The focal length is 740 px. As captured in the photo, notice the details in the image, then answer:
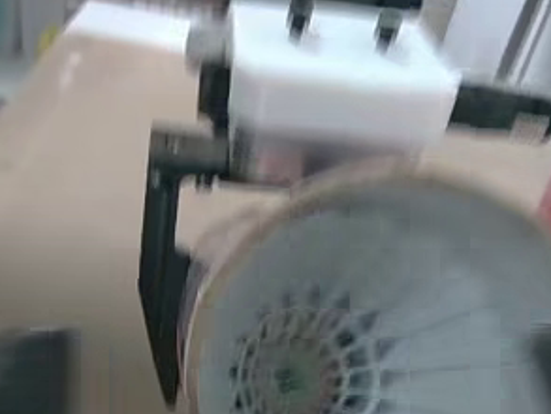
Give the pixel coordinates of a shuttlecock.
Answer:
[305,375]

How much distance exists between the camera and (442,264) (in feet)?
0.550

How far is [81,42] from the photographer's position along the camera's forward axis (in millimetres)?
589

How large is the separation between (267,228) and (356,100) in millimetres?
50

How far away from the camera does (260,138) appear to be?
0.594 feet

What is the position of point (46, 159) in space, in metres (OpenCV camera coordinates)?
(-0.128, -0.027, 0.408)

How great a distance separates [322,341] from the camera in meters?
0.194

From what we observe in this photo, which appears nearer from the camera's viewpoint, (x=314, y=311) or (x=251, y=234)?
(x=251, y=234)

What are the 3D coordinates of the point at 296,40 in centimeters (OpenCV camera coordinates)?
(0.5, -4.0, 18.6)

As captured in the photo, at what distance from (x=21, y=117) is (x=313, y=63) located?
0.320 metres

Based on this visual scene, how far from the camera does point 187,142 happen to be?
22.9 centimetres

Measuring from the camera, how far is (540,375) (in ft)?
0.334

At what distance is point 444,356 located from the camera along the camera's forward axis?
0.176m

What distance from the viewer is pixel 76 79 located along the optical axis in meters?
0.520

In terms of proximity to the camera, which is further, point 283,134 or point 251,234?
point 283,134

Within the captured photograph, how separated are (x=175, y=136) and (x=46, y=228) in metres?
0.144
